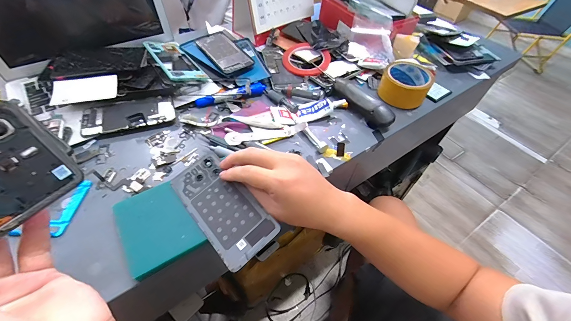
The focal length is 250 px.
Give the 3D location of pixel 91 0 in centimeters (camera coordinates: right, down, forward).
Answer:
(-82.1, -68.1, 107.7)

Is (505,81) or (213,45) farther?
(505,81)

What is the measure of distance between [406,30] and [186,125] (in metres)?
0.552

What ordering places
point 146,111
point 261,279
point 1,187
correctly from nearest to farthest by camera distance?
point 1,187 → point 146,111 → point 261,279

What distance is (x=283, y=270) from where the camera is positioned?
991 mm

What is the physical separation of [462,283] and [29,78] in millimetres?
806

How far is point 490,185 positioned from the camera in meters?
1.298

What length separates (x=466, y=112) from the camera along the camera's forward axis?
1.554m

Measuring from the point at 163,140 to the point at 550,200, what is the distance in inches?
67.11

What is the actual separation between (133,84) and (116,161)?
161mm

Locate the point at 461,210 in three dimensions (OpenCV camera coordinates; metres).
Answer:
(0.822, 0.236, 1.187)

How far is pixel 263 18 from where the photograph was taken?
601mm

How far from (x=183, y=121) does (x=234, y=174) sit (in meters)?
0.189

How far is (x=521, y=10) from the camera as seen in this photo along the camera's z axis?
36.41 inches

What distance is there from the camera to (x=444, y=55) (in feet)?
1.989

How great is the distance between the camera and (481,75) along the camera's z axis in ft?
1.949

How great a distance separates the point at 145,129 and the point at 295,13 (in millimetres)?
482

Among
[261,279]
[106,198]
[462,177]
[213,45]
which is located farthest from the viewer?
[462,177]

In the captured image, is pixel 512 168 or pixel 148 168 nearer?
pixel 148 168

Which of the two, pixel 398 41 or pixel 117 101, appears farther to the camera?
pixel 398 41

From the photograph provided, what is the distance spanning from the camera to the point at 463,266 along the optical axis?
35.8 centimetres

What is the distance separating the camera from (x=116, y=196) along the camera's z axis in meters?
0.355

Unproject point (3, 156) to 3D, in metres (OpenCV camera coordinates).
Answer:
(-0.193, -0.003, 0.173)
